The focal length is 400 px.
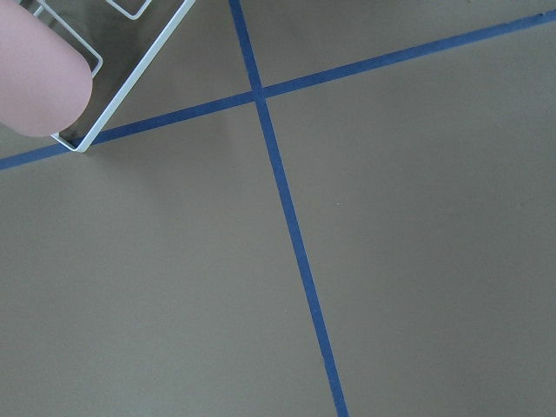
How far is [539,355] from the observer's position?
0.373 meters

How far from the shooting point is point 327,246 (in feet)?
1.216

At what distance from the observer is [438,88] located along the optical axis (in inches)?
14.36

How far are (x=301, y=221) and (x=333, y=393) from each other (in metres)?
0.163

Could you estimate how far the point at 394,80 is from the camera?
365mm

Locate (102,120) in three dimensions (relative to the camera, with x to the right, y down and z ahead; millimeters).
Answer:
(-158, -81, 362)

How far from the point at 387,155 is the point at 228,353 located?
234mm

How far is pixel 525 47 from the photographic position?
36.3 centimetres

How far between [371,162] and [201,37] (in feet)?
0.625

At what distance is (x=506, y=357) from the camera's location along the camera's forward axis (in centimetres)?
37.3

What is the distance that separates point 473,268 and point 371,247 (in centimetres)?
9.6

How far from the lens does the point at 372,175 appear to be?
1.207 ft

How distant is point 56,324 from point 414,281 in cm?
33.4

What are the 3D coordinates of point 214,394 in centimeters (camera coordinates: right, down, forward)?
(-6.0, 17.1, 37.6)

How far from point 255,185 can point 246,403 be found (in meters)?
0.203

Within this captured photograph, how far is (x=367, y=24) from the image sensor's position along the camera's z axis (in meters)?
0.363

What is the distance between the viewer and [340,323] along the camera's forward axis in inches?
14.69

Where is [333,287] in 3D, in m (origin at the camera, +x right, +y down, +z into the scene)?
(0.050, 0.071, 0.372)
